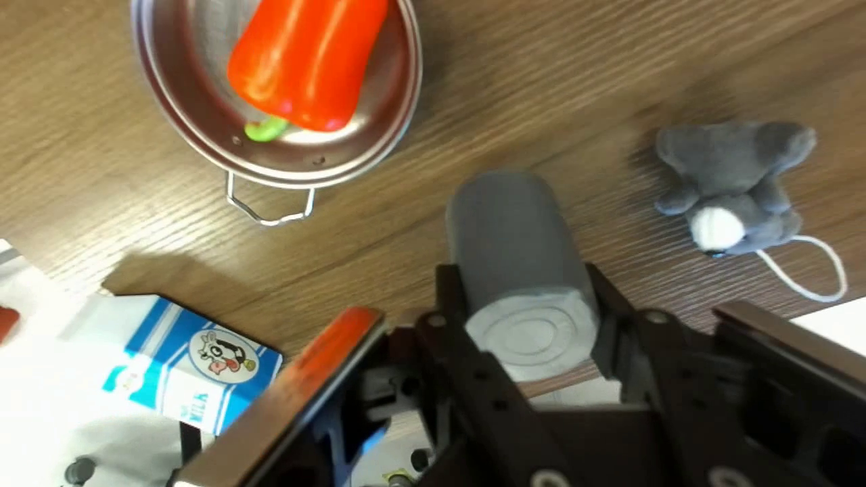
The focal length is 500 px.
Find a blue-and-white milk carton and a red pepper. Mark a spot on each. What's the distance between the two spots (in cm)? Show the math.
Blue-and-white milk carton: at (196, 368), depth ≈ 25.9 cm
Red pepper: at (308, 65), depth ≈ 16.5 cm
Offset across the image ≈ 14.9 cm
Depth offset = 25.9 − 16.5 = 9.4 cm
Total distance = √(offset across the image² + depth offset²) = √(14.9² + 9.4²) = 17.6 cm
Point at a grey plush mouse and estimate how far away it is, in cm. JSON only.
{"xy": [710, 159], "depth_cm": 20.4}
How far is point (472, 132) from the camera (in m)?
0.217
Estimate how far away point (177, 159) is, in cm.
22.5
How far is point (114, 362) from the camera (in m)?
0.248
